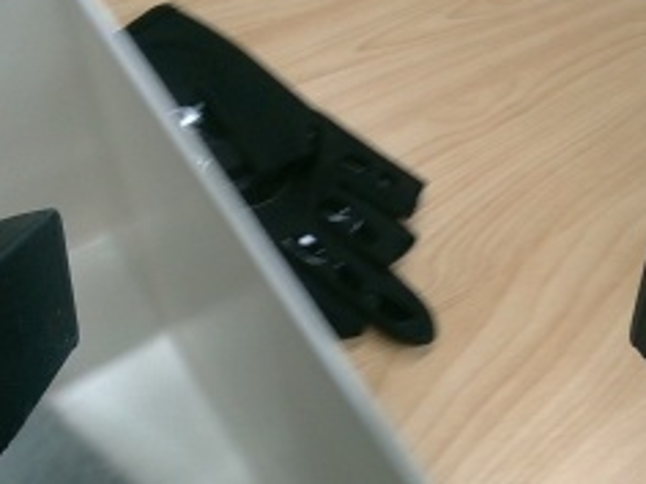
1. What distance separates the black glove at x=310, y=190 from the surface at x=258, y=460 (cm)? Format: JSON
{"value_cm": 12.7}
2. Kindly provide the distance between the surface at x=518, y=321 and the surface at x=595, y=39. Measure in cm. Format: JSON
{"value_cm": 23.6}
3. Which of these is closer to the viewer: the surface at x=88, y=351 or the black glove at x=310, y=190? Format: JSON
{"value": "surface at x=88, y=351"}
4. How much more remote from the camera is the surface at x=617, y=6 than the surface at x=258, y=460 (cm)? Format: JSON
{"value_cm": 22.4}
